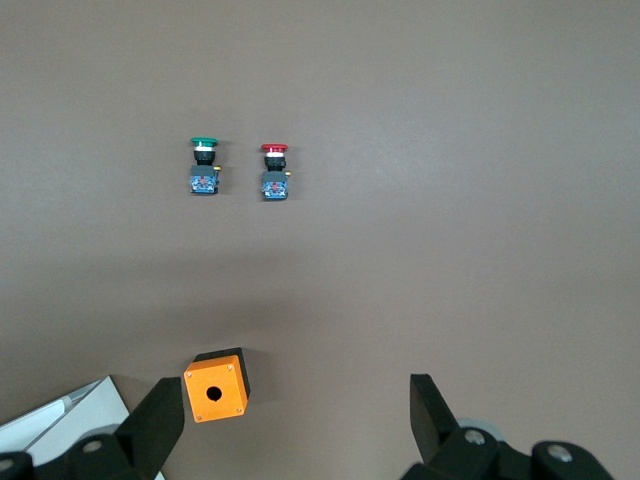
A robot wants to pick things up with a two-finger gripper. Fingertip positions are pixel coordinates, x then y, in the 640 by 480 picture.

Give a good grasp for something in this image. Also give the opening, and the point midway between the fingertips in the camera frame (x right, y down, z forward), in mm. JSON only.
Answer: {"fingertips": [[257, 172], [296, 172]], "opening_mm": 57, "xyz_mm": [-66, -102, 566]}

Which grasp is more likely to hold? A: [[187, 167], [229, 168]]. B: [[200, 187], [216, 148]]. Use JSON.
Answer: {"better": "A", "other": "too_narrow"}

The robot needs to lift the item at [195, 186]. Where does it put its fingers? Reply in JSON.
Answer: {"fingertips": [[188, 165], [228, 167]]}

